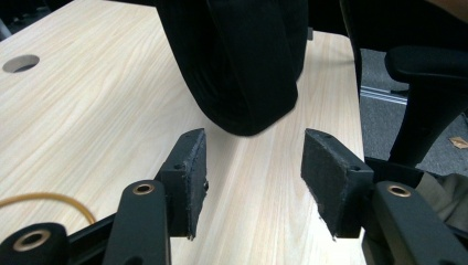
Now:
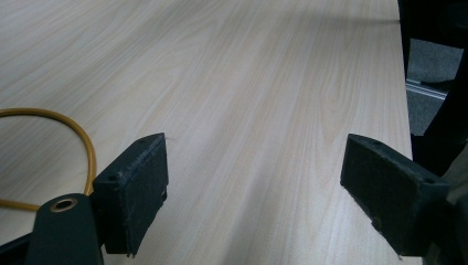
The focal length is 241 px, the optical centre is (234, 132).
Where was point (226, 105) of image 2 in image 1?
[211, 168]
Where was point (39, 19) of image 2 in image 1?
[32, 96]
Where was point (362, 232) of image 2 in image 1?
out of view
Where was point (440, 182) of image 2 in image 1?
on the gripper
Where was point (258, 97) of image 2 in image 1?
[238, 157]
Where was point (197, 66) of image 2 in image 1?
[182, 131]
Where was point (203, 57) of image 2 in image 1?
[187, 121]
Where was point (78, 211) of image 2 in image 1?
on the gripper
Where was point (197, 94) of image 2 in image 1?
hidden
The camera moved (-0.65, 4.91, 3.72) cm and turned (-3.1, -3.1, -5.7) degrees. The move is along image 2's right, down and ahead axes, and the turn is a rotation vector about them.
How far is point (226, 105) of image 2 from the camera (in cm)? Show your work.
Same point in image 1: (211, 168)
Lens distortion: small
With the camera's turn undone = (211, 168) rotated by (3.1, 3.1, 5.7) degrees = (221, 153)
Parallax in y = 153 - 105 = 48 px
Pixels from centre = 153 - 132 = 21 px
Depth = (focal length · move down - pixels from centre · move ahead) / parallax = (241 · 4.91 - 21 · 3.72) / 48 = (1183.31 - 78.12) / 48 = 1105.19 / 48 = 23.0 cm
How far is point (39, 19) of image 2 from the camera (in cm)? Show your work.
Same point in image 1: (32, 96)
Lens distortion: small
With the camera's turn undone = (32, 96) rotated by (3.1, 3.1, 5.7) degrees = (56, 66)
Parallax in y = 66 - 19 = 47 px
Pixels from centre = 66 - 132 = -66 px
Depth = (focal length · move down - pixels from centre · move ahead) / parallax = (241 · 4.91 - (-66) · 3.72) / 47 = (1183.31 - (-245.52)) / 47 = 1428.83 / 47 = 30.4 cm
